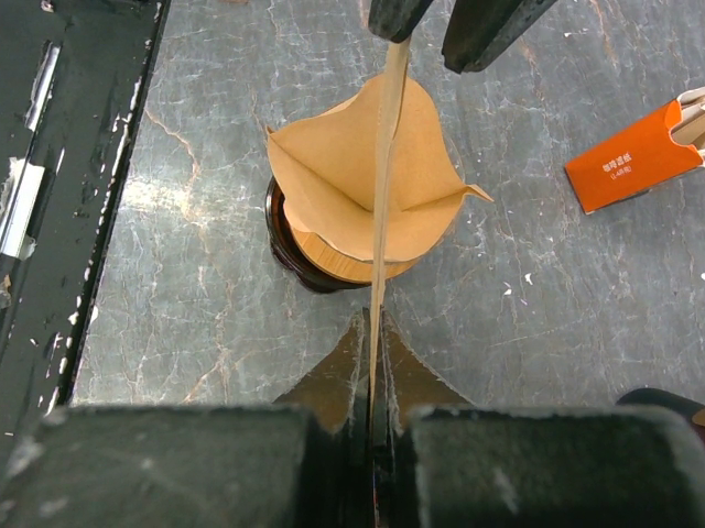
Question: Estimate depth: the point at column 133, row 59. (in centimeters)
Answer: Its depth is about 39.4 cm.

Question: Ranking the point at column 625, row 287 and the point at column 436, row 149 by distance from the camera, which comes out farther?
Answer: Probably the point at column 625, row 287.

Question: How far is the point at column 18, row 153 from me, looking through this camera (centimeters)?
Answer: It's about 36.3 cm away.

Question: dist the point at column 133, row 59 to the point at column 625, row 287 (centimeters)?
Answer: Estimated: 48.3 cm.

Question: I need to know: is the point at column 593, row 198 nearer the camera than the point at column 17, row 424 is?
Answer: No

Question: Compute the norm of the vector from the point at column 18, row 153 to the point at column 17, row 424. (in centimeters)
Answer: Roughly 19.5 cm in a straight line.

